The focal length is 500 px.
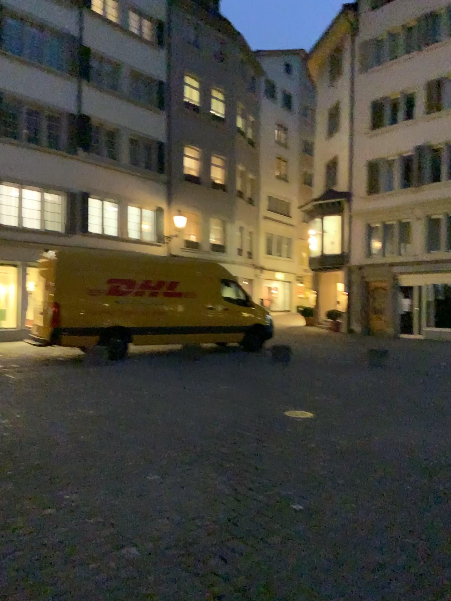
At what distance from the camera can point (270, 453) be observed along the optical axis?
4.30 meters

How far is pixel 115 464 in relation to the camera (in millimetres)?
3959

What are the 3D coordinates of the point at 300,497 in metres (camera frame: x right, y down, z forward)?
(0.51, 1.37, 3.34)

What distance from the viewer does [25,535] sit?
2.79 metres

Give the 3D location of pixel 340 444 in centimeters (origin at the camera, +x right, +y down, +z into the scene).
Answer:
(106, 137, 454)

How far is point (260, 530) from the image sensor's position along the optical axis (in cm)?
286

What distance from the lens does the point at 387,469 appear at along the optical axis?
386cm

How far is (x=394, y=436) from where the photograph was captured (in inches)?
187

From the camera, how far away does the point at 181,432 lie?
491cm

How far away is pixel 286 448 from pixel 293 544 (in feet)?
5.69

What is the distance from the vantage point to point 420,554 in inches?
102

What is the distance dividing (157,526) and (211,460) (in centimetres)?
123

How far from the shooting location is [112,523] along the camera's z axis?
2938 mm

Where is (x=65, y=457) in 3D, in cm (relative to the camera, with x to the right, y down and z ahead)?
(-131, 136, 412)
